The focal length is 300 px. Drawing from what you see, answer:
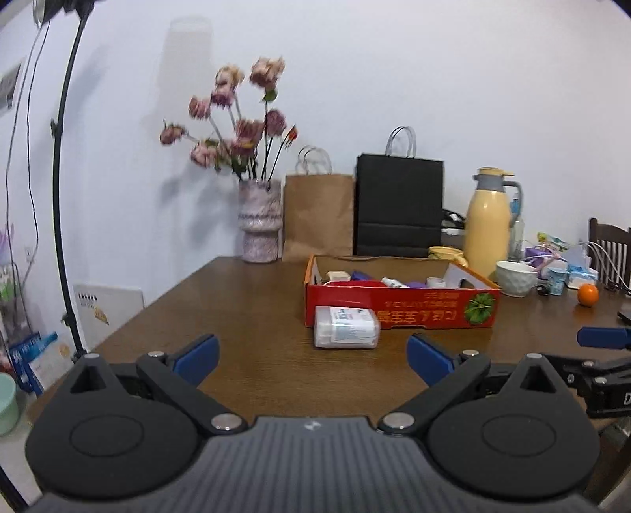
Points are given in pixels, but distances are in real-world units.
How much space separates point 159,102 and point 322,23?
0.635 metres

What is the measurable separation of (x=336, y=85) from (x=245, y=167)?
40.5 centimetres

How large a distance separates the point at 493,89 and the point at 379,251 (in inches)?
30.04

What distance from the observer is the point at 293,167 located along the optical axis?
0.883 m

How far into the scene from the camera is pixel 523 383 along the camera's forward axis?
68 millimetres

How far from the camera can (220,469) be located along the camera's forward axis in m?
0.043

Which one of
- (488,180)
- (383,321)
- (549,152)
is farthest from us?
(549,152)

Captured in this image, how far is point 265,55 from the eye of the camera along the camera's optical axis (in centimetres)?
79.5

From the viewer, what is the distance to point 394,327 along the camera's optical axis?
0.445 meters

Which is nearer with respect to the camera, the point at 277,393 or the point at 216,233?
the point at 277,393

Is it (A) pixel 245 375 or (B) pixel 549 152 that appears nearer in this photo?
(A) pixel 245 375

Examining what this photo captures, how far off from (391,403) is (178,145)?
0.977 m

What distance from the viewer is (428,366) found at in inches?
4.52

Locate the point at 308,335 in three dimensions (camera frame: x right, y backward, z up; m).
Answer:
(-0.008, -0.425, -0.106)

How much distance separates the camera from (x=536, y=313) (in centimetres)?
47.8

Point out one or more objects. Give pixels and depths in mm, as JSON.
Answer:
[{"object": "white label", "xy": [346, 328], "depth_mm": 365}, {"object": "red cardboard box", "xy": [398, 312], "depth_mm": 428}]

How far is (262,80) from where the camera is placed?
1.803ft

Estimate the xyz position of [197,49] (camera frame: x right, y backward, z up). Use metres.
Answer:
(-0.416, -0.786, 0.765)
